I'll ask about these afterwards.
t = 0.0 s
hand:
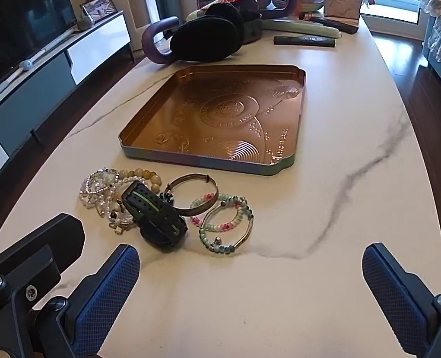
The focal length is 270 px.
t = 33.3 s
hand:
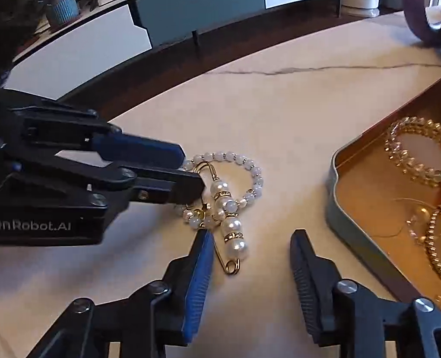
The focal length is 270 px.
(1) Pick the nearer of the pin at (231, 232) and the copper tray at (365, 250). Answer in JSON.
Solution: {"estimate": "copper tray"}
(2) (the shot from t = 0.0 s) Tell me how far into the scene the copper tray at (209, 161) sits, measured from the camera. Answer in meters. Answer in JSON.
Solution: {"estimate_m": 0.316}
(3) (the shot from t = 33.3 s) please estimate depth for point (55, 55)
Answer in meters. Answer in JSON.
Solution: {"estimate_m": 0.732}
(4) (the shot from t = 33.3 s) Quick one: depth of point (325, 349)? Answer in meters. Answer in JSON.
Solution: {"estimate_m": 0.094}
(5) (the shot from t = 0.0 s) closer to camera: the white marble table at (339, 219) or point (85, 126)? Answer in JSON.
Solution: {"estimate": "white marble table at (339, 219)"}
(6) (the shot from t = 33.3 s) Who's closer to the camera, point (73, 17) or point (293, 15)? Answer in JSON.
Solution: {"estimate": "point (73, 17)"}
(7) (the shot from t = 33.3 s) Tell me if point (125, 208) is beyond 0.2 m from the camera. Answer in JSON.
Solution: {"estimate": false}
